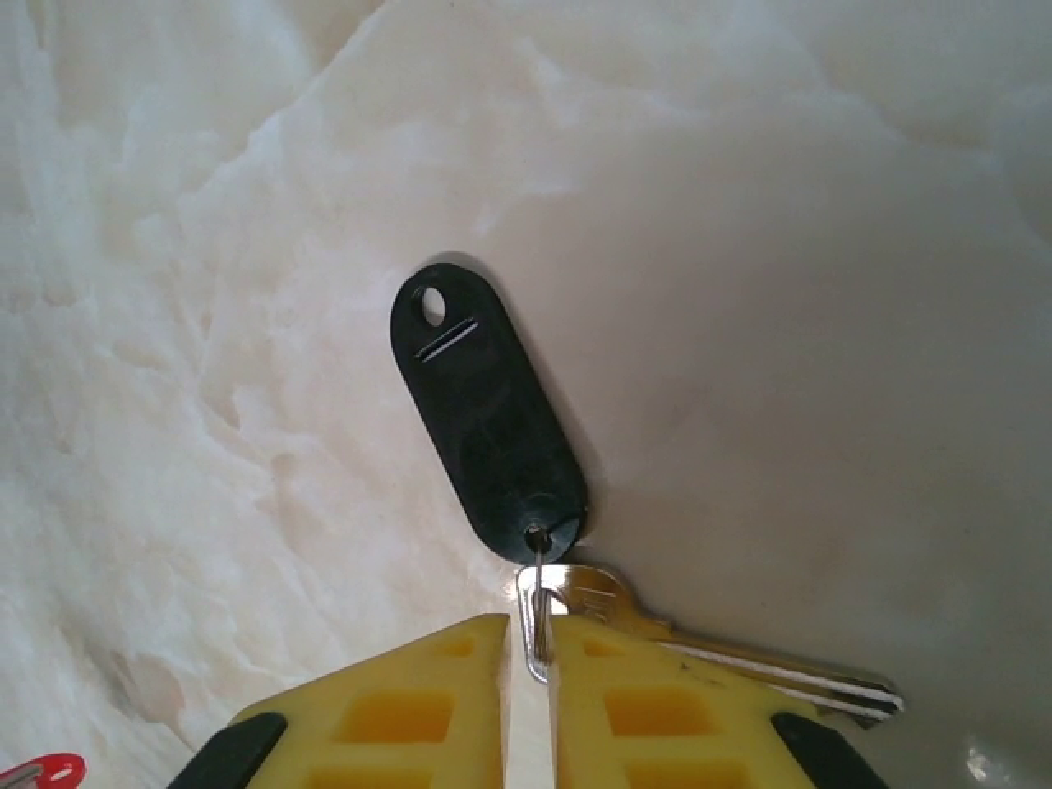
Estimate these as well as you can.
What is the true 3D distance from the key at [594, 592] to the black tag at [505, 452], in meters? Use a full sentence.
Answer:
The actual distance between the key at [594, 592] and the black tag at [505, 452] is close to 0.024m.
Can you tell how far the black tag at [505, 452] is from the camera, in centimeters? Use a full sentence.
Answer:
In this image, the depth of the black tag at [505, 452] is roughly 9.8cm.
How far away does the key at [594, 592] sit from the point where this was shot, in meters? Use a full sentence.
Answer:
Along the camera's viewing axis, the key at [594, 592] is 0.095m out.
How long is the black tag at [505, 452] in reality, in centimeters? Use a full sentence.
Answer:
The longest measurement of the black tag at [505, 452] is around 4.9cm.
